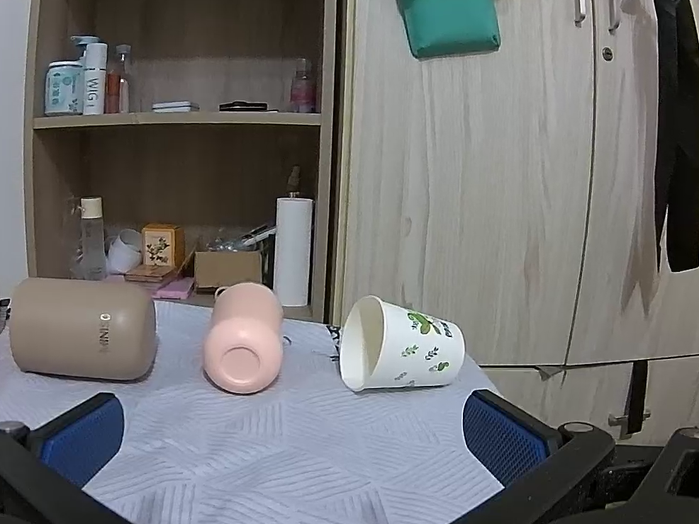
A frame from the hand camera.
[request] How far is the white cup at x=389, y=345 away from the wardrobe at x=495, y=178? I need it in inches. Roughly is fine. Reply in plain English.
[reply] Measured in 3D, the distance from the white cup at x=389, y=345 to the wardrobe at x=495, y=178 is 18 in.
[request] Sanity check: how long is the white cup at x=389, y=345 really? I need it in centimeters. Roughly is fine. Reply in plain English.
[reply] The maximum extent of the white cup at x=389, y=345 is roughly 10 cm.
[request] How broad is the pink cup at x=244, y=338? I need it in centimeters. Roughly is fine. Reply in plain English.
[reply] The breadth of the pink cup at x=244, y=338 is about 5 cm.
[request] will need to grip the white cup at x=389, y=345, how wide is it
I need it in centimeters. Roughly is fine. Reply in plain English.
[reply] Side to side, the width of the white cup at x=389, y=345 is about 6 cm.
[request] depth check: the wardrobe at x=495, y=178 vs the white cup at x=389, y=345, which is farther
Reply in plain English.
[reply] Of the wardrobe at x=495, y=178 and the white cup at x=389, y=345, the more remote from the camera is the wardrobe.
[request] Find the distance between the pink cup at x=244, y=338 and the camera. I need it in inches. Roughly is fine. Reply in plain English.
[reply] The estimated depth of the pink cup at x=244, y=338 from the camera is 14 in.
